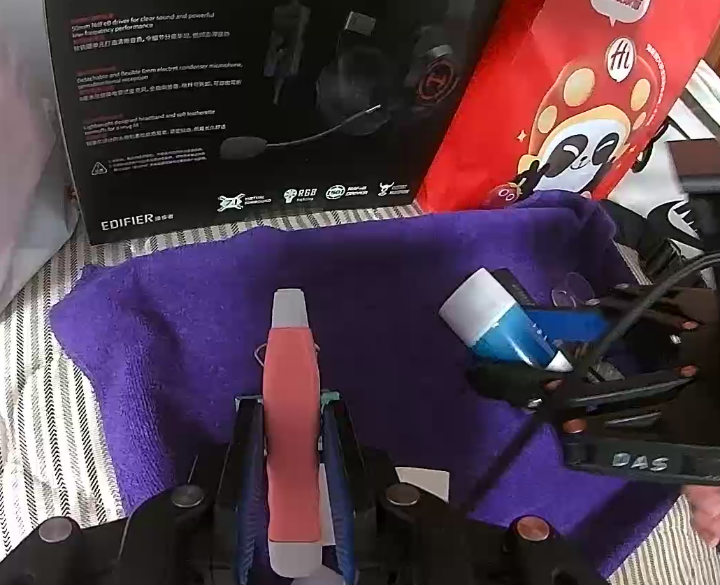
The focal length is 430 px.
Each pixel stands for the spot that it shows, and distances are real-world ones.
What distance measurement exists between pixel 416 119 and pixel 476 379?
0.142 m

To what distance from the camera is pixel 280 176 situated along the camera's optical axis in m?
0.223

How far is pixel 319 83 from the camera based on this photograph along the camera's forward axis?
0.182m

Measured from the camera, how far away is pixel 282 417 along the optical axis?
0.113 metres

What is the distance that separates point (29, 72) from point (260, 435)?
0.161 m

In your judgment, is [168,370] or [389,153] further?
[389,153]

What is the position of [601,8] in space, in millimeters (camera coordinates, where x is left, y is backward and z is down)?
(-147, -178, -160)

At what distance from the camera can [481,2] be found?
0.172 m

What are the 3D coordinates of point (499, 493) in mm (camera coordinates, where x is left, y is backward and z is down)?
(-73, -190, 99)

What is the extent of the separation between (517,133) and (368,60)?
11.0 centimetres

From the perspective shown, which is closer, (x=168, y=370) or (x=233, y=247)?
(x=168, y=370)

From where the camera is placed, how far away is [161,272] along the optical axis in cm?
16.8

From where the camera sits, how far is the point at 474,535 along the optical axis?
73 mm

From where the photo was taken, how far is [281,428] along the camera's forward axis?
11.1cm

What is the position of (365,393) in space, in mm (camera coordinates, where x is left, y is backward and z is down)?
(-3, -200, 48)

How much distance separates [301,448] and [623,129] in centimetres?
33.1

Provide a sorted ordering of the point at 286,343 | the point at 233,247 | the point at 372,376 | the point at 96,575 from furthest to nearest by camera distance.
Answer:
the point at 372,376 > the point at 233,247 > the point at 286,343 > the point at 96,575

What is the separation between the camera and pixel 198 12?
0.129 metres

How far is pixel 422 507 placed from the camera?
7.5 centimetres

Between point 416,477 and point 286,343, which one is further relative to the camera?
point 416,477

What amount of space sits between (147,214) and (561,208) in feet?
0.903

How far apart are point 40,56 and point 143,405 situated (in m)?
0.144

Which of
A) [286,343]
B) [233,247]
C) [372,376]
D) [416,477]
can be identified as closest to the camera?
[286,343]
